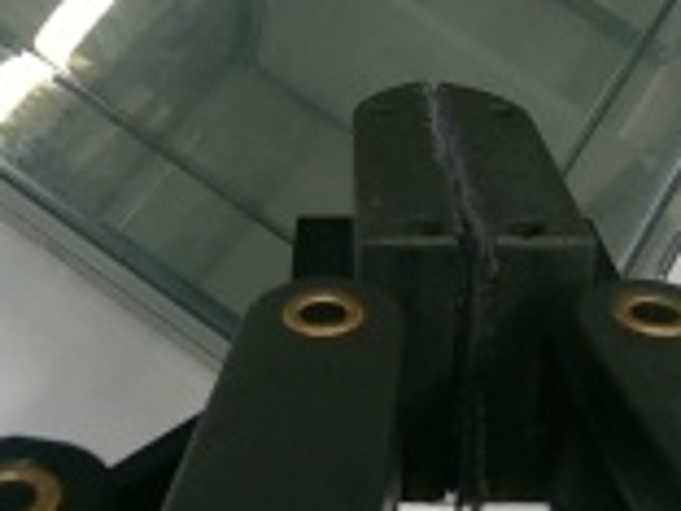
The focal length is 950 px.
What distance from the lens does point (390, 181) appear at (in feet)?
0.313

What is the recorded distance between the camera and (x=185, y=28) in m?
0.129

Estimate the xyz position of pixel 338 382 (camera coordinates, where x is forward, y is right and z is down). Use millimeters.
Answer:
(71, 0, 9)

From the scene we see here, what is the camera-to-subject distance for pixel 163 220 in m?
0.117

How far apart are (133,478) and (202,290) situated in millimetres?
43

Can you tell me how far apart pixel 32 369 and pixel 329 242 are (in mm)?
69

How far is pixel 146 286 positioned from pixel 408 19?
0.048 metres

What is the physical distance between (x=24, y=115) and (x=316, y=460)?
72 mm

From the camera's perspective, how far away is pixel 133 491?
0.228ft

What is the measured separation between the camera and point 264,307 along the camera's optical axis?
0.080 meters

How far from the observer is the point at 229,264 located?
0.395ft

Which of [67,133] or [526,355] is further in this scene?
[67,133]

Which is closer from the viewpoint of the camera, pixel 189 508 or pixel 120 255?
pixel 189 508

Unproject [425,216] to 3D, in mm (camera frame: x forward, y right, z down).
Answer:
(89, 8, -4)

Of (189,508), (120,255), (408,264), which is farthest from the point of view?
(120,255)

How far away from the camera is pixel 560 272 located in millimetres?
85

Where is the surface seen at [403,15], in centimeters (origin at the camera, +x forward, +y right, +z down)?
(12.5, 0.8, -3.2)

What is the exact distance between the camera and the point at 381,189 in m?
0.094

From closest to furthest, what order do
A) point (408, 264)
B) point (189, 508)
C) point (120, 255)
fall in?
point (189, 508) → point (408, 264) → point (120, 255)

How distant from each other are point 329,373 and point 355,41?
3.10 inches

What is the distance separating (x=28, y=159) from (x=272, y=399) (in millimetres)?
59

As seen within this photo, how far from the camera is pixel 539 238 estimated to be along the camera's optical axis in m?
0.085
